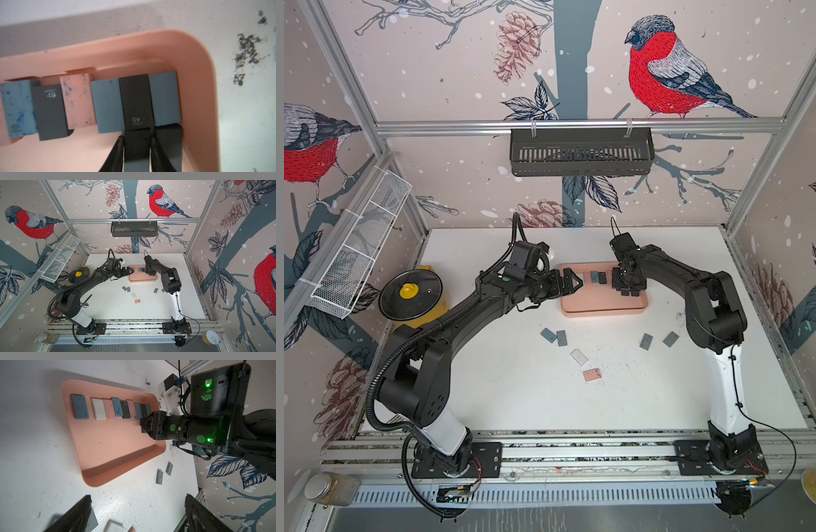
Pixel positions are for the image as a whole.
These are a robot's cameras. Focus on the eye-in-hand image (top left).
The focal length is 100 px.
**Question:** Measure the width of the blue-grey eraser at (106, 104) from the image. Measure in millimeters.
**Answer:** Approximately 24mm

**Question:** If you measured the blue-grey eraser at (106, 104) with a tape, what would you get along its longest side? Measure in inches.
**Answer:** Approximately 1.7in

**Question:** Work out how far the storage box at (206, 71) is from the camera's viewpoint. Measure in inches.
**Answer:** Approximately 2.3in

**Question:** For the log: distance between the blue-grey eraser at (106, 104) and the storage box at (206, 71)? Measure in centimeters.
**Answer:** Approximately 7.6cm

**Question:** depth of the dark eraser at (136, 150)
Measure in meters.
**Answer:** Approximately 0.088m

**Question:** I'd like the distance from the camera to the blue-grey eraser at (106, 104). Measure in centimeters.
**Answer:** Approximately 8.4cm

